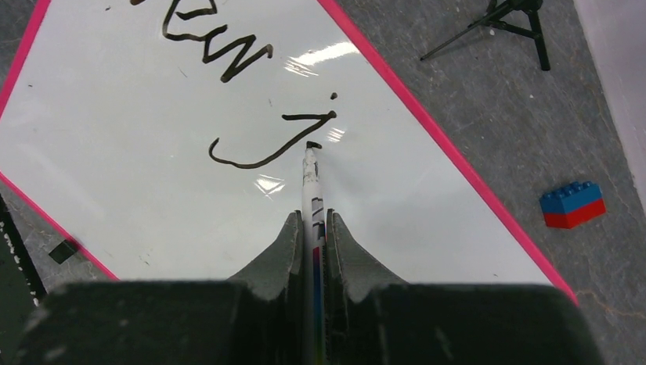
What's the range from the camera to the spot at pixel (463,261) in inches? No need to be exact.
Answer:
8 inches
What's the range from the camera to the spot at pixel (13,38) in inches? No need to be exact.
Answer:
12 inches
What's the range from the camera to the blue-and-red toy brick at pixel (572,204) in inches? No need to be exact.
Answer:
16 inches
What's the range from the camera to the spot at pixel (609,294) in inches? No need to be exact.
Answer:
18 inches
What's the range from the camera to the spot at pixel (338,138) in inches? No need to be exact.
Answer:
7 inches
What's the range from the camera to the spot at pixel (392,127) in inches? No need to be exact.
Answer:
7 inches
